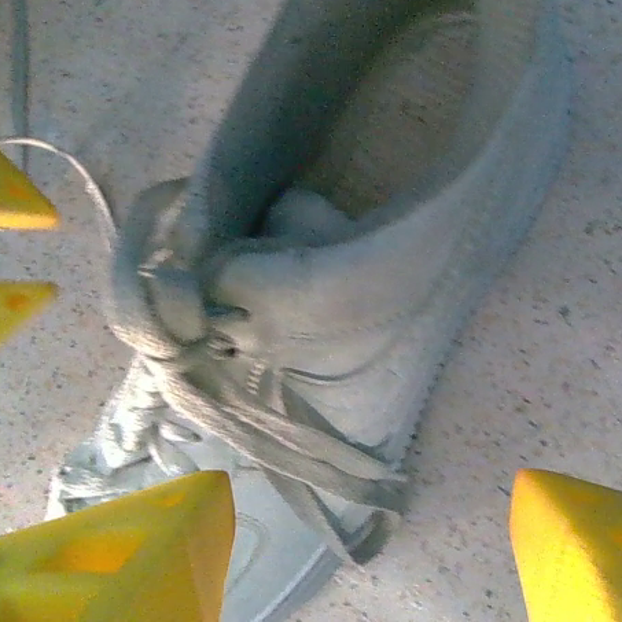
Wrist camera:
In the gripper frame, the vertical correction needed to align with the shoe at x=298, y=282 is 23 mm up.
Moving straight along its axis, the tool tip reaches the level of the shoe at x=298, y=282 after 39 mm.
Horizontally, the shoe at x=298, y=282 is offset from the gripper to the left.
